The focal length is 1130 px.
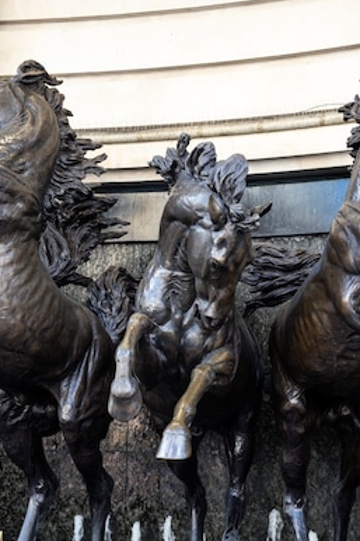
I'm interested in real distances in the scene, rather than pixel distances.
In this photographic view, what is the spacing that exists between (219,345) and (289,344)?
0.59 metres

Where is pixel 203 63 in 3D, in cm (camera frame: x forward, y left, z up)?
(1013, -21, 186)

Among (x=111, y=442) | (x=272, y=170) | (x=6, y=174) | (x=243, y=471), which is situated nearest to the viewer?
(x=6, y=174)

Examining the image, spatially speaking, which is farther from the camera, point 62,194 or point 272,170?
point 272,170

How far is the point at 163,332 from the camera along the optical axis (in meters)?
5.67

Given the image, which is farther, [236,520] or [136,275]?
[136,275]

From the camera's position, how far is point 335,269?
5.80 meters

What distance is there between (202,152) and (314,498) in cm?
288

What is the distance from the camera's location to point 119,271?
7015 mm

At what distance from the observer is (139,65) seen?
10.3 meters

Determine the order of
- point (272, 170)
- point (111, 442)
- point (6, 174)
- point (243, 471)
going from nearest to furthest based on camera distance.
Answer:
1. point (6, 174)
2. point (243, 471)
3. point (111, 442)
4. point (272, 170)

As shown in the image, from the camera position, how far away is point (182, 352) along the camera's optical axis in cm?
569

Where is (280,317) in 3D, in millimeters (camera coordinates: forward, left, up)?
(6498, -581, -270)

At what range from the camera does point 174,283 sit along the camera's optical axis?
18.8ft

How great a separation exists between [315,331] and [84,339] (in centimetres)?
121

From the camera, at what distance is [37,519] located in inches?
237

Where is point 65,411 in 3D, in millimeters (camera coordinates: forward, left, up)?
(5785, 586, -718)

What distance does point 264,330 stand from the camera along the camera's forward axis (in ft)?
25.7

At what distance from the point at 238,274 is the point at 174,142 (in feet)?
14.8

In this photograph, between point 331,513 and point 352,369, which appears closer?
point 352,369

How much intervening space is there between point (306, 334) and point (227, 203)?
93 centimetres

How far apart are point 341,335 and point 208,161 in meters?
1.12

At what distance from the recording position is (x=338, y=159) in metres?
9.34
